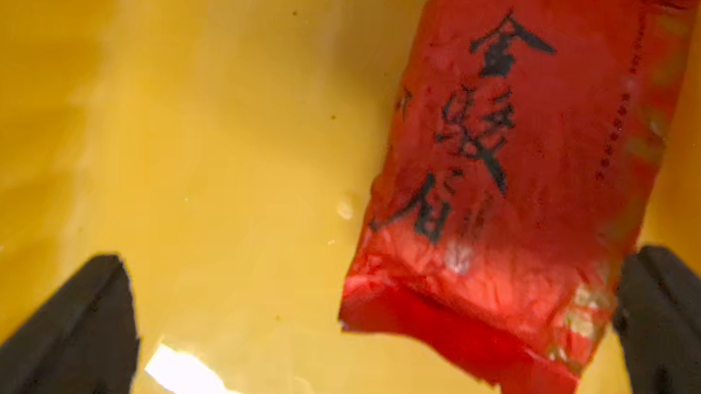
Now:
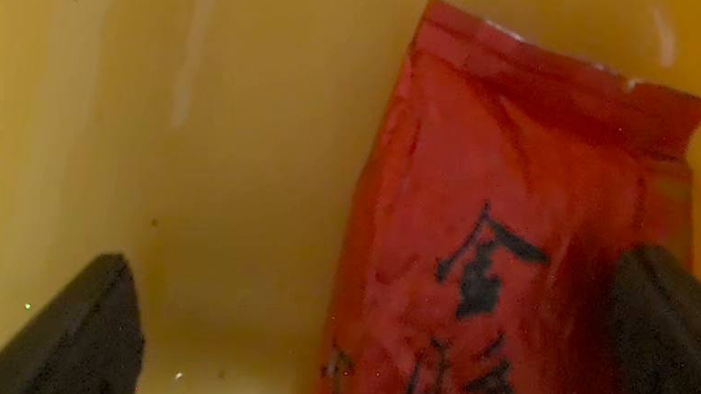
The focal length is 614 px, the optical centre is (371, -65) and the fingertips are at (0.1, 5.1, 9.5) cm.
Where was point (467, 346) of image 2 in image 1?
[486, 93]
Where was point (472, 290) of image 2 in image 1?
[493, 61]
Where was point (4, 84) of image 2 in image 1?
out of view
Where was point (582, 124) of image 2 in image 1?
out of view
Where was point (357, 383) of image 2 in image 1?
[413, 105]
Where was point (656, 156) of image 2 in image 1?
[667, 4]
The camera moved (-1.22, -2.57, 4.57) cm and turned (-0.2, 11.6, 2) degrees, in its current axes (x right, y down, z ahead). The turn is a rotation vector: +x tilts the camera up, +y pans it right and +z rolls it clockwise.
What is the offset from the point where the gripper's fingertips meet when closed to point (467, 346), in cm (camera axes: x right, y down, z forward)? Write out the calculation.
Same point in image 1: (486, 93)
Lens distortion: small
Without the rotation = (486, 93) rotated by (0.2, -11.6, -2) degrees = (366, 86)
Parallax in y = 86 − 346 = -260 px
Pixels from centre = 86 − (-65) = 151 px
Depth = (focal length × move down − pixels from centre × move ahead) ÷ parallax = (614 × (-2.57) − 151 × 4.57) ÷ (-260) = (-1577.98 − 690.07) ÷ (-260) = -2268.05 ÷ (-260) = 8.7 cm
Right of the camera ≈ 1.4 cm
Down from the camera ≈ 5.5 cm
Offset = (right, down, depth) − fingertips = (1.4, 5.5, 8.7) − (0.1, 5.1, 9.5) = (1.3, 0.4, -0.8) cm
Is that point where the fingertips would close? yes
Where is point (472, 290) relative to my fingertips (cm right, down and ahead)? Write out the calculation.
Same point in image 1: (493, 61)
Lens distortion: small
Without the rotation = (493, 61) rotated by (0.2, -11.6, -2) degrees = (371, 54)
Parallax in y = 54 − 290 = -236 px
Pixels from centre = 54 − (-65) = 119 px
Depth = (focal length × move down − pixels from centre × move ahead) ÷ parallax = (614 × (-2.57) − 119 × 4.57) ÷ (-236) = (-1577.98 − 543.83) ÷ (-236) = -2121.81 ÷ (-236) = 9.0 cm
Right of the camera ≈ 1.5 cm
Down from the camera ≈ 4.9 cm
Offset = (right, down, depth) − fingertips = (1.5, 4.9, 9.0) − (0.1, 5.1, 9.5) = (1.4, -0.2, -0.5) cm
Is that point where the fingertips would close? yes
